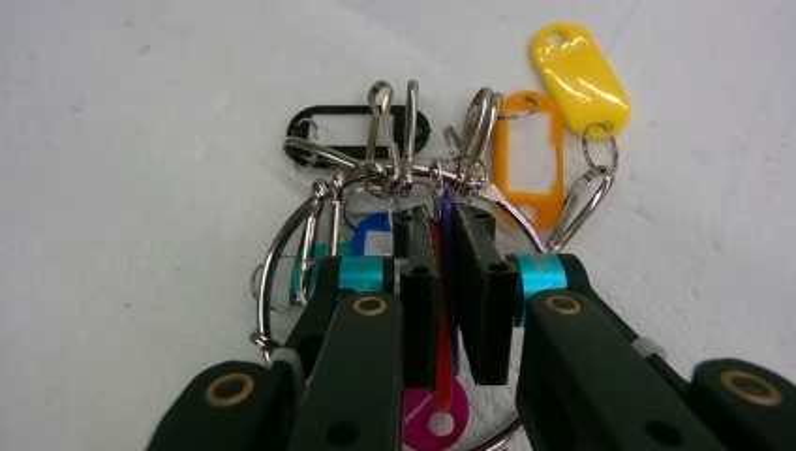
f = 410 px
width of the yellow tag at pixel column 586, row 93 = 2cm
